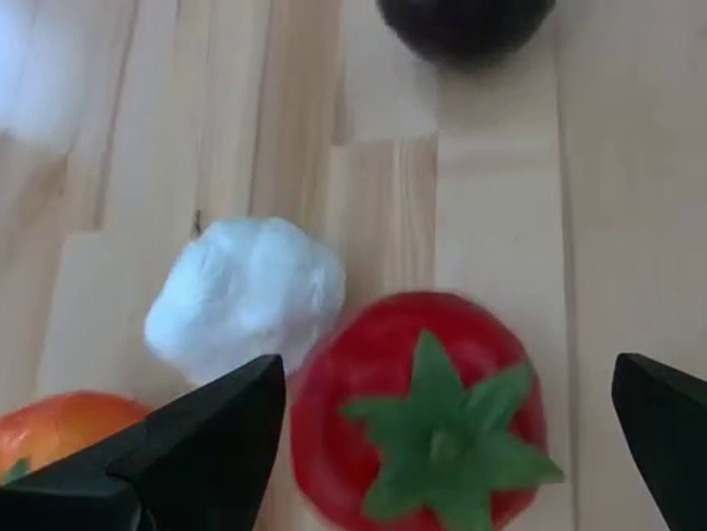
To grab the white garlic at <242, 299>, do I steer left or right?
From what I can see, left.
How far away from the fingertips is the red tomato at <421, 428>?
approx 0.4 in
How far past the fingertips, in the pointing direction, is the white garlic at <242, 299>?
The white garlic at <242, 299>: 1.6 in.
